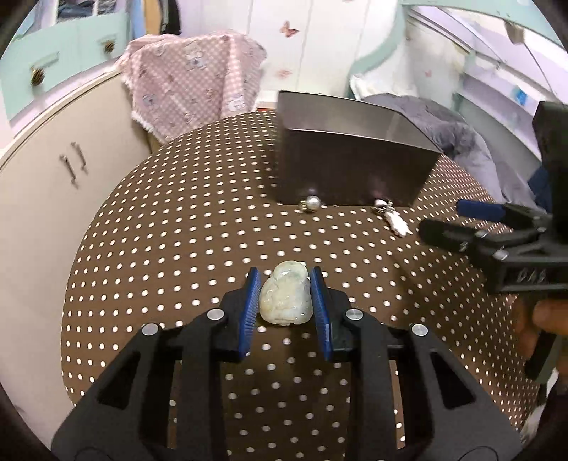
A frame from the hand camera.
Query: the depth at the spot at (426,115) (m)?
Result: 1.068 m.
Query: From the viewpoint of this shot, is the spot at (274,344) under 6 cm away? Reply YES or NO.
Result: NO.
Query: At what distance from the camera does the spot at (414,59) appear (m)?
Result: 1.177 m.
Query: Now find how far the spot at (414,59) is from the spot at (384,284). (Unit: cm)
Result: 196.0 cm.
